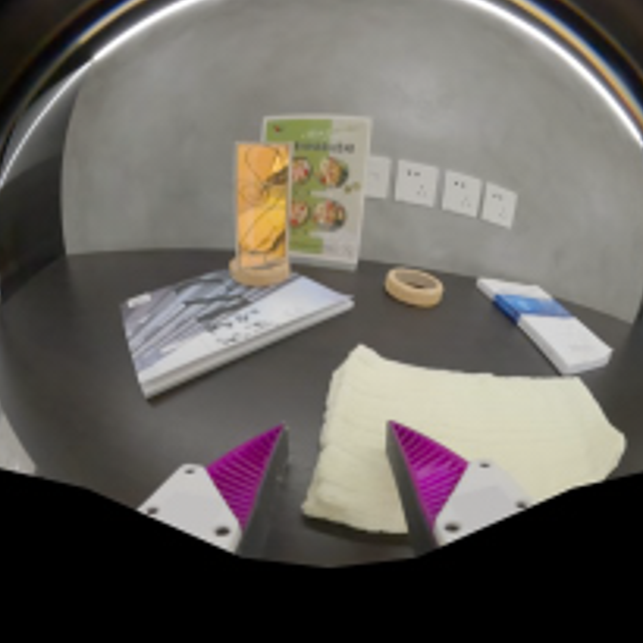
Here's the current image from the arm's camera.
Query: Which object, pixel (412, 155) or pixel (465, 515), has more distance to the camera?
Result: pixel (412, 155)
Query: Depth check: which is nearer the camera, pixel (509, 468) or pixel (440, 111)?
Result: pixel (509, 468)
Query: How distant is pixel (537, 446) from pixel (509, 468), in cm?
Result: 4.8
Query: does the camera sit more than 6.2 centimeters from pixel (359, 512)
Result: Yes.
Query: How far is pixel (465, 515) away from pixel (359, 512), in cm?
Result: 10.3
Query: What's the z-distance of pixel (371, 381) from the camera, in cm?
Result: 25.8
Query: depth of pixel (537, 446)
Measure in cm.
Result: 17.2
